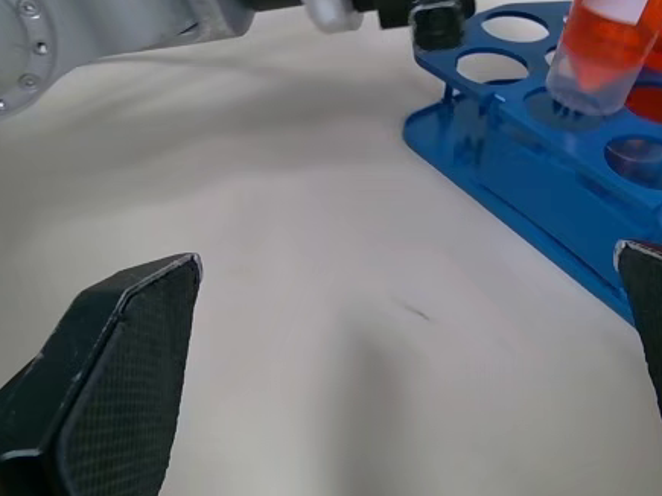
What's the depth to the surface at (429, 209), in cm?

22.9 centimetres

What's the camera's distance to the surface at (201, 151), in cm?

24.7 centimetres

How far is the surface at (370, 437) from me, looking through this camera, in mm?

163 millimetres

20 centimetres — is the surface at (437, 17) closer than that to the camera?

yes

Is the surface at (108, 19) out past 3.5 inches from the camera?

yes

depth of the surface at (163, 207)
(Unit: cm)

22.3 centimetres

